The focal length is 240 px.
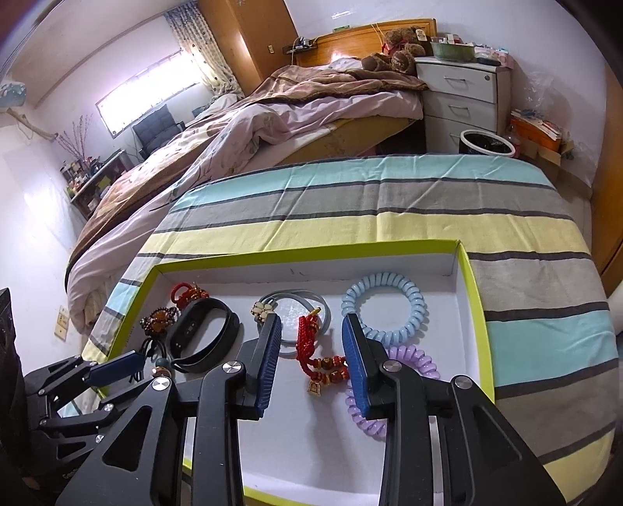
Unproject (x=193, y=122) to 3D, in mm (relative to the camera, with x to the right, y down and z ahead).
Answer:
(-1180, -1409, 1926)

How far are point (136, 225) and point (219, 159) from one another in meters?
0.30

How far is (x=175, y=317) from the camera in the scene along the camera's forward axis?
8.00 inches

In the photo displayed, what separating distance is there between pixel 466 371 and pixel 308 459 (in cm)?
10.2

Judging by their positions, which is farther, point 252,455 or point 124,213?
point 124,213

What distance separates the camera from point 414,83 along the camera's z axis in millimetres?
786

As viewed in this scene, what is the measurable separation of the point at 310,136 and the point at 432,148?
2.324 ft

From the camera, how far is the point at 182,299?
0.20m

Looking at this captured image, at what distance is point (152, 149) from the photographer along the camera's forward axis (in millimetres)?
1891

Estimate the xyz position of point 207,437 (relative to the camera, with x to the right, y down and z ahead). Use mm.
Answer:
(-27, 46, 46)

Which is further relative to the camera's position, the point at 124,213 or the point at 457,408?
the point at 124,213

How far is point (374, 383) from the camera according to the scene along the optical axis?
0.239ft

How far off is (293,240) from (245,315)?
0.275 ft

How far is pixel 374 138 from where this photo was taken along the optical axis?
885 mm

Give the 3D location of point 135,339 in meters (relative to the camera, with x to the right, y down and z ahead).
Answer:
(-0.173, 0.078, 0.183)

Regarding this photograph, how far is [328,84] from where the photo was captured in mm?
858

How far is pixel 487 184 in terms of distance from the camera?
191 mm

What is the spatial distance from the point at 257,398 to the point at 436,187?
9.28 inches

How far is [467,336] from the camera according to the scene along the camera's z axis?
111 millimetres

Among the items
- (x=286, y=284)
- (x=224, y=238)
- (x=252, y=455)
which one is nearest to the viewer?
(x=252, y=455)

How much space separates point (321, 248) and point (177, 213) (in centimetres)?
31.5

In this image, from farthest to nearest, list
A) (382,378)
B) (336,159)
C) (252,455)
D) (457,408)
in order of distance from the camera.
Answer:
(336,159) → (252,455) → (382,378) → (457,408)
